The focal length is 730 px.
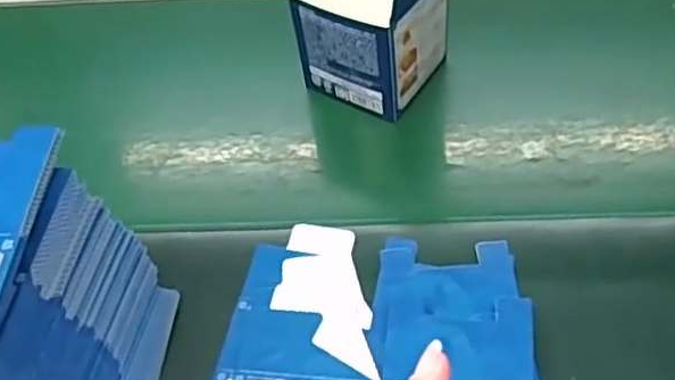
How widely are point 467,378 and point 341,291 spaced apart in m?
0.091

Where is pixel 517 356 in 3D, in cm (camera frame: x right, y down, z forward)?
(9.7, 8.9, 39.7)

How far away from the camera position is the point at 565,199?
476 millimetres

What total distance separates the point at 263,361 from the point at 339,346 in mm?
42

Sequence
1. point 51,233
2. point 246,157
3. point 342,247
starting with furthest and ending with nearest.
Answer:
point 246,157
point 342,247
point 51,233

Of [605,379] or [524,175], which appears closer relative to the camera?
[605,379]

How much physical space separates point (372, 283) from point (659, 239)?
17.6 cm

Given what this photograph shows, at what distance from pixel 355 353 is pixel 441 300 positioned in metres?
0.060

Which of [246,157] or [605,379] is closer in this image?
[605,379]

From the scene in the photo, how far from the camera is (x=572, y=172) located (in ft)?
1.592

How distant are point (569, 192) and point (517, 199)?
3.4 centimetres

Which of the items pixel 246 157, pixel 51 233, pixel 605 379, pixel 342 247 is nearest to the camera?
pixel 51 233

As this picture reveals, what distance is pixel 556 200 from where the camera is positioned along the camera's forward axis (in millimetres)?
476

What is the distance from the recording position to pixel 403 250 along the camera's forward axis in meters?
0.456

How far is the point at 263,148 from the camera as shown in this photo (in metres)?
0.525

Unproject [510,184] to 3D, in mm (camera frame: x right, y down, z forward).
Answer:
(117, -4, 487)

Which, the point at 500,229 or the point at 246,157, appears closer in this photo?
the point at 500,229

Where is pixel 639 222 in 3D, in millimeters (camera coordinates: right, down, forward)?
(188, 20, 449)

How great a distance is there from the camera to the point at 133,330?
1.343 feet

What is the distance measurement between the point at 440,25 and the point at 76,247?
29.5 cm

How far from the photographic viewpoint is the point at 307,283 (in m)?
0.448

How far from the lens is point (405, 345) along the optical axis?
40.5cm

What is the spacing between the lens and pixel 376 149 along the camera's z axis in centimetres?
55.6
